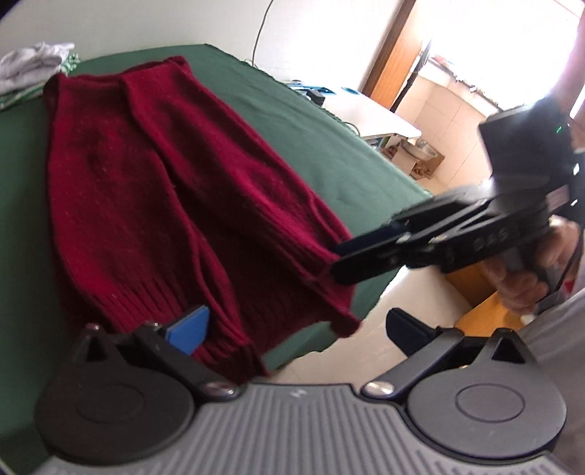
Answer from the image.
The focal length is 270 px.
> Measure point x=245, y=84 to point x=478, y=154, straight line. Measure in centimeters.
~213.4cm
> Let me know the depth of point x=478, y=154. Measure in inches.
71.0in from the camera.
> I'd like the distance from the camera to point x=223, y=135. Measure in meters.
0.256m from the camera.
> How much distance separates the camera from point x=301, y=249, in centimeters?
Roughly 18.3cm from the viewpoint.
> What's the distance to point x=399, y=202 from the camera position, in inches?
Depth: 12.3in.
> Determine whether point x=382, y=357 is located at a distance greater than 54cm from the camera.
yes
